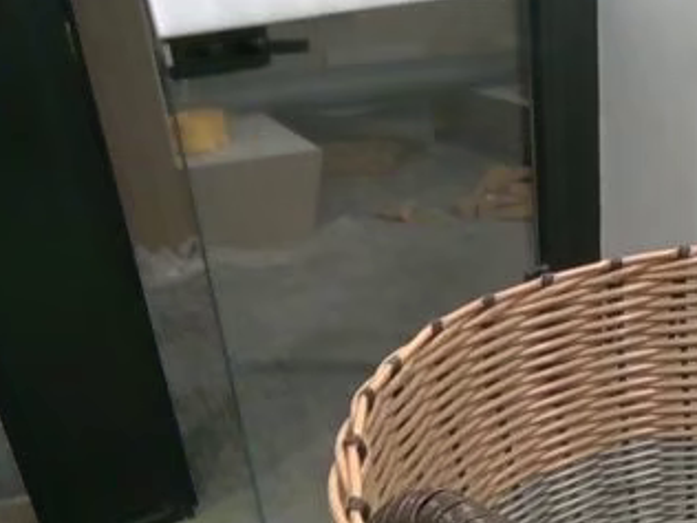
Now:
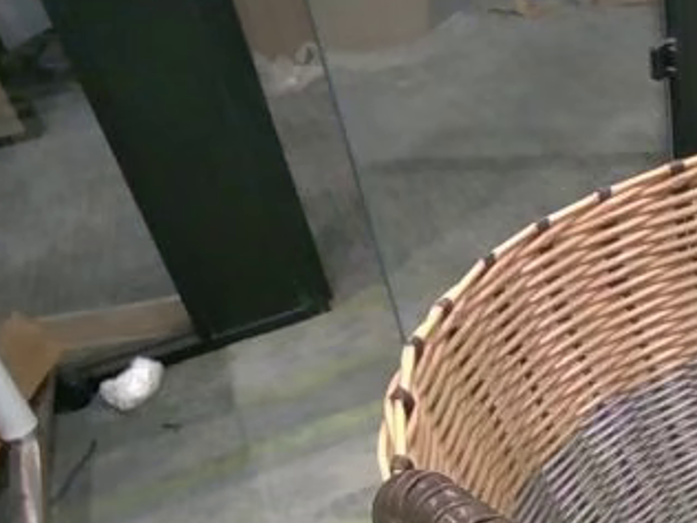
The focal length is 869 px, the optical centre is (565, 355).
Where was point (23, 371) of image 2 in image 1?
out of view
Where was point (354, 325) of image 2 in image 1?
out of view
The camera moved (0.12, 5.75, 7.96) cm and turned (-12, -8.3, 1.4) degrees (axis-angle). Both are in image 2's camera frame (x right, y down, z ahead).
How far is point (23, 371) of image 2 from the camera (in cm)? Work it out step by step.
Same point in image 1: out of view, so can't triangulate
Depth by eye ≈ 152.5 cm
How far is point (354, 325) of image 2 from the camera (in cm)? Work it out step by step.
Same point in image 1: out of view, so can't triangulate
Depth by eye ≈ 187.0 cm
